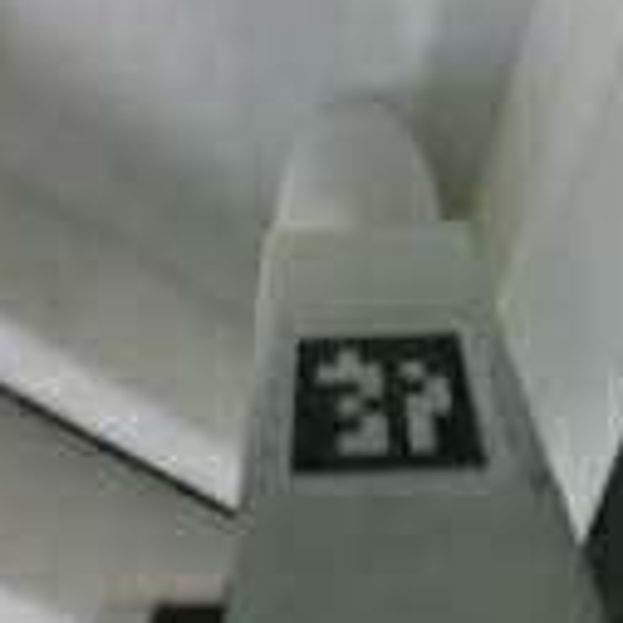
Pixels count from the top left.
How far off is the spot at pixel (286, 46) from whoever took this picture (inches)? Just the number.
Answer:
5.8
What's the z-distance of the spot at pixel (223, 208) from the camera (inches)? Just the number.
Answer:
6.1
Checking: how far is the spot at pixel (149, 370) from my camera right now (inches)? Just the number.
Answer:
5.7
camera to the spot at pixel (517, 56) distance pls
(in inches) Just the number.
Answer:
5.7
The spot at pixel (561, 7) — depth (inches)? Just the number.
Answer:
5.1
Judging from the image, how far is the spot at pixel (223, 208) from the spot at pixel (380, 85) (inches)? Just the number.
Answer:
1.4
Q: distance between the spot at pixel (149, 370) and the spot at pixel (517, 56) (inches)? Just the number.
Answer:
3.0
